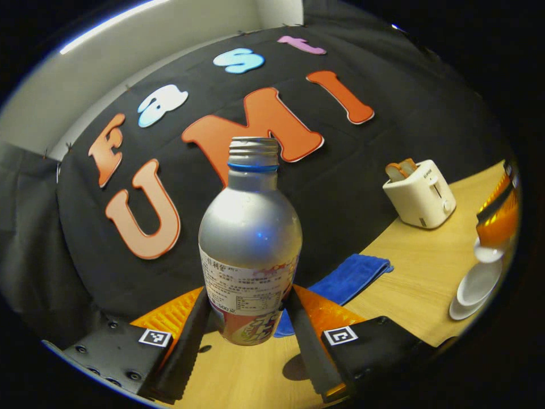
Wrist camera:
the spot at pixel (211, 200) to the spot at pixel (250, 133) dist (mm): 249
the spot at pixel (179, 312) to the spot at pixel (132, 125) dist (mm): 745
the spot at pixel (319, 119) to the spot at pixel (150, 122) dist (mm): 588
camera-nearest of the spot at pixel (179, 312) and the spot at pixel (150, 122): spot at pixel (179, 312)
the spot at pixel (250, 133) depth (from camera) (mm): 493
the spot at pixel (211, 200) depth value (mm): 465
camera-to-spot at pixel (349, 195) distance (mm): 530
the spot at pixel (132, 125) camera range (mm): 476
